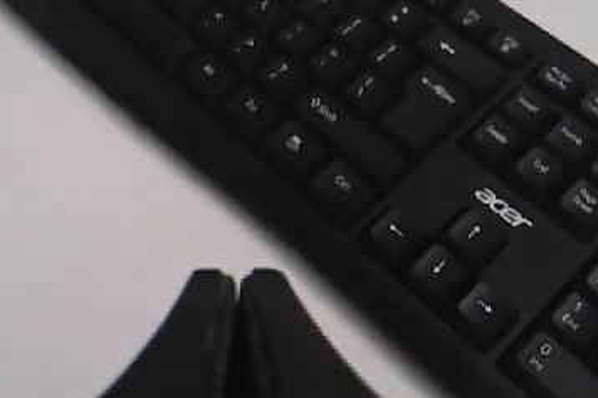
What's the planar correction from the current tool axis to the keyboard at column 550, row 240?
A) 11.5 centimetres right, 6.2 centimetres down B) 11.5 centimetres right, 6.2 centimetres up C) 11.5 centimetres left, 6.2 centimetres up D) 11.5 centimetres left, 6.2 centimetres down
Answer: A
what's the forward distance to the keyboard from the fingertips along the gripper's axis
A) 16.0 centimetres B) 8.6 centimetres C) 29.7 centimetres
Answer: A
